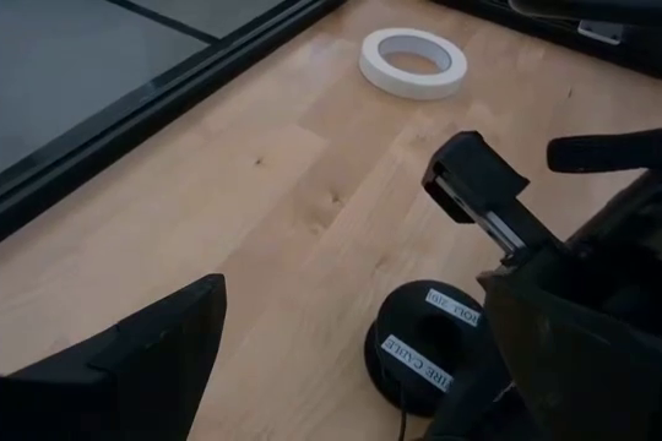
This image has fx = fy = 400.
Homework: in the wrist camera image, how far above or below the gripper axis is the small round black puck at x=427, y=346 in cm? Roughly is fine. Jog 7 centimeters down.
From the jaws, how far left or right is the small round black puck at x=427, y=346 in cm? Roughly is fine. Probably 5 centimeters right.
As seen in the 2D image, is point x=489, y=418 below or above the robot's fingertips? In the 2D image, point x=489, y=418 is below the robot's fingertips.
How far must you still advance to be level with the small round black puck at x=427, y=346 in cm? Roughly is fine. Estimated 7 centimeters.
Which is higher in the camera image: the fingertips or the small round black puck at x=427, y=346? The fingertips are higher in the camera image.
